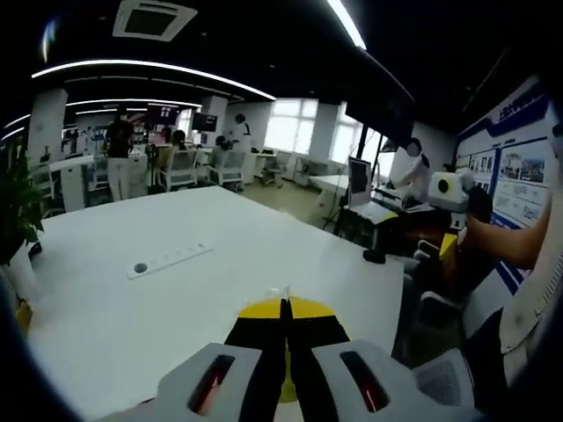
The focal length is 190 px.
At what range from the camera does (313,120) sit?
4.816m

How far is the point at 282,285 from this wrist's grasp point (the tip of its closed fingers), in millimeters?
358

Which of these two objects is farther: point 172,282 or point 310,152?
point 310,152

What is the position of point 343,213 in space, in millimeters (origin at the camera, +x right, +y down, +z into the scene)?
(330, 11, 1021)

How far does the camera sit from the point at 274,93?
4.989 metres

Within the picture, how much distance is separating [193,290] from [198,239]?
9.21 inches

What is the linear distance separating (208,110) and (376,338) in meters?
7.045

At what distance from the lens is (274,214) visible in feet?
2.953

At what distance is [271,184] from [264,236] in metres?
4.347

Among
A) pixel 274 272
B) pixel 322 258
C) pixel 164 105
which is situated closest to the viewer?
pixel 274 272

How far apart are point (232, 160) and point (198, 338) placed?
3199mm

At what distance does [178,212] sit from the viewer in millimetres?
717

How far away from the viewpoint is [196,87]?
4.358m

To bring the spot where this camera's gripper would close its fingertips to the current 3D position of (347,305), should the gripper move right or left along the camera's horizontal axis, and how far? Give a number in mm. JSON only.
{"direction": "right", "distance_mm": 161}

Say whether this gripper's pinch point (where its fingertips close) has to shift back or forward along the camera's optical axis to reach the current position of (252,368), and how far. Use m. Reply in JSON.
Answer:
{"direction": "back", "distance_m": 0.082}

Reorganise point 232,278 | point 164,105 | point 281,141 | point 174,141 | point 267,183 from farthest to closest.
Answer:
point 281,141 > point 267,183 > point 164,105 > point 174,141 > point 232,278

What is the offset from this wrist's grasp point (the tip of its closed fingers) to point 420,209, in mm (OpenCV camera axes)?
(242, -53, 142)

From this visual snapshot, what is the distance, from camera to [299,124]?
5052mm

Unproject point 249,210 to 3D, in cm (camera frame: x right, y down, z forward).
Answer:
(-17.2, -0.3, 88.8)

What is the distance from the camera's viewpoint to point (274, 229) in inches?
29.68

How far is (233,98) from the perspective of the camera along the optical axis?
5957 millimetres

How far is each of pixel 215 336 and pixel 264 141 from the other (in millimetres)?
6007

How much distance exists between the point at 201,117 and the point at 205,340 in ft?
12.259

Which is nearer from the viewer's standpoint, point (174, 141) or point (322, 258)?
point (322, 258)

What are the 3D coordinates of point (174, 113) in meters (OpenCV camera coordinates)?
(-1.954, -1.723, 2.547)

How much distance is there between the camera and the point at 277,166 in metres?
5.036

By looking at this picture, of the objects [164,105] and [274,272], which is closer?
[274,272]
